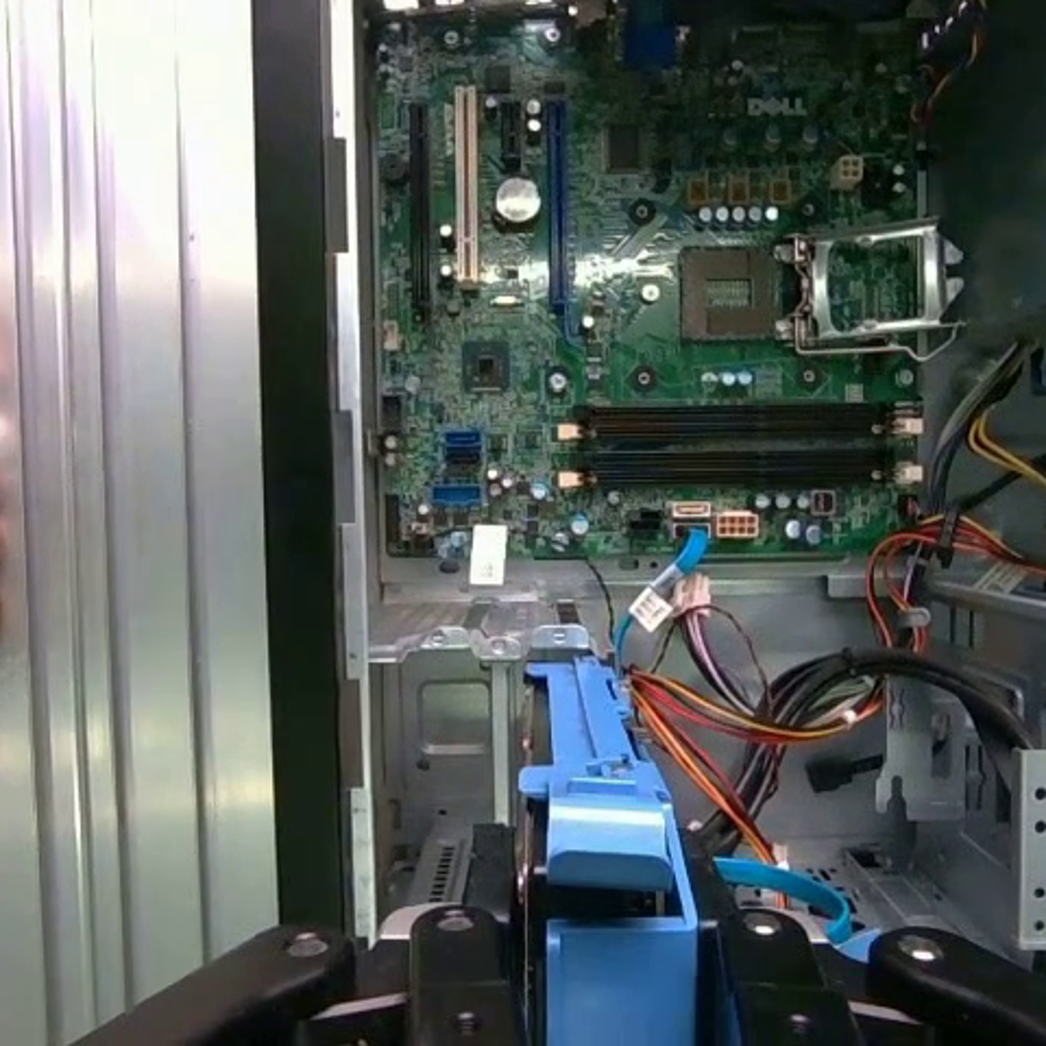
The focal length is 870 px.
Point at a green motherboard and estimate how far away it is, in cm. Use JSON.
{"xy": [593, 382], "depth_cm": 38.7}
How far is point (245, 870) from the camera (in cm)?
41.8
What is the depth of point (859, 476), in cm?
38.5
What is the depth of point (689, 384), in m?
0.388
